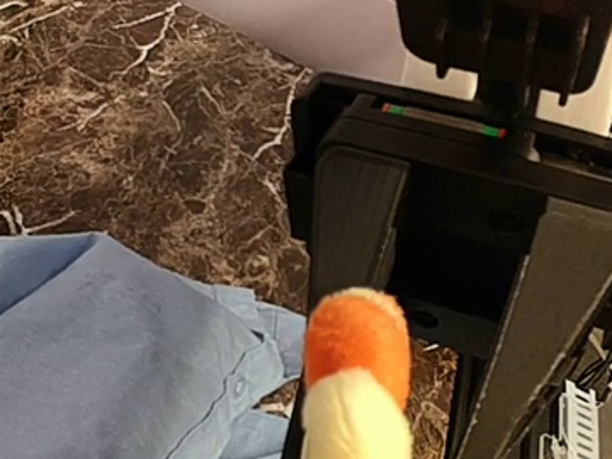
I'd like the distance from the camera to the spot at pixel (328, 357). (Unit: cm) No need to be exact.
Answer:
7 cm
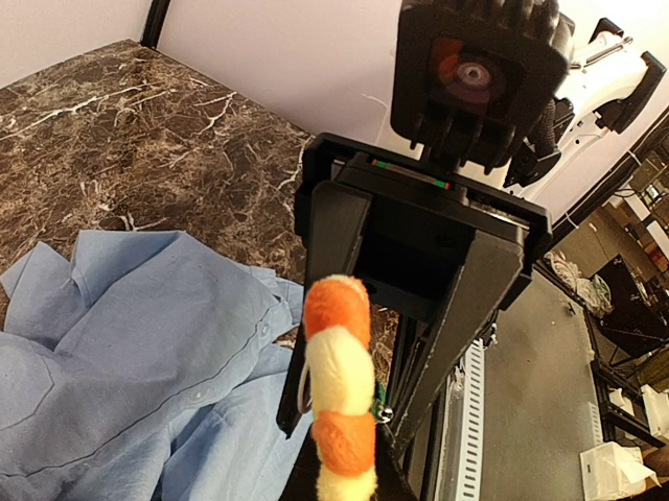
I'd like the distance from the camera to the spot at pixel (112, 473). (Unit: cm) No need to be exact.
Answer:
16 cm
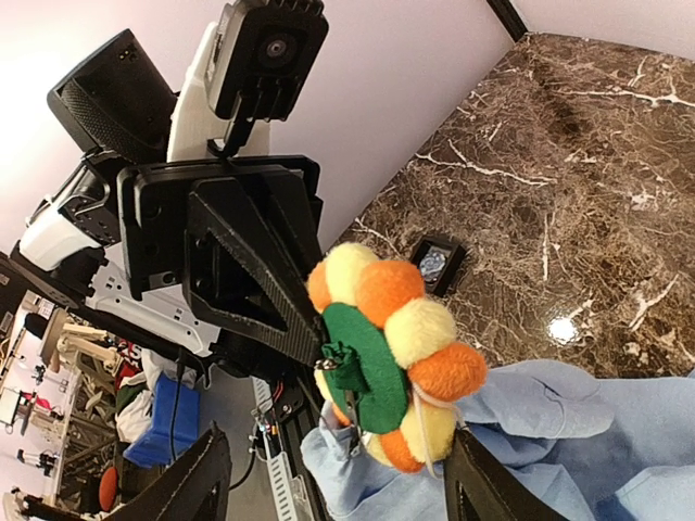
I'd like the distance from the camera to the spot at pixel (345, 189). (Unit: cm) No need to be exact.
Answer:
67 cm
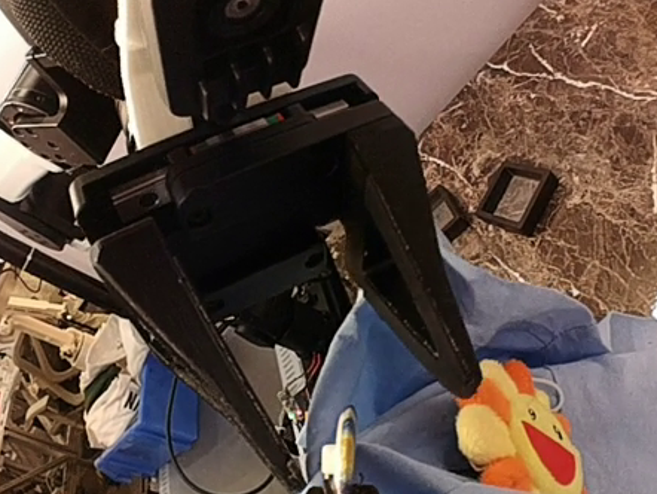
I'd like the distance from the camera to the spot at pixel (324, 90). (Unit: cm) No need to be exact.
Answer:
16 cm
